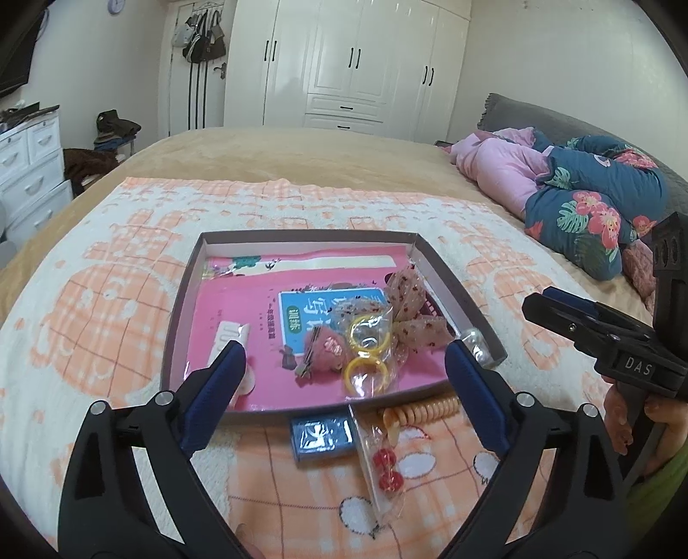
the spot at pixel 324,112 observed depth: 2249 millimetres
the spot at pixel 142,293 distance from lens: 245 millimetres
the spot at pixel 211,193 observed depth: 476 millimetres
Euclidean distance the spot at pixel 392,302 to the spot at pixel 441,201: 489 millimetres
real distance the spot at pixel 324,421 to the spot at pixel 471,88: 3057 millimetres
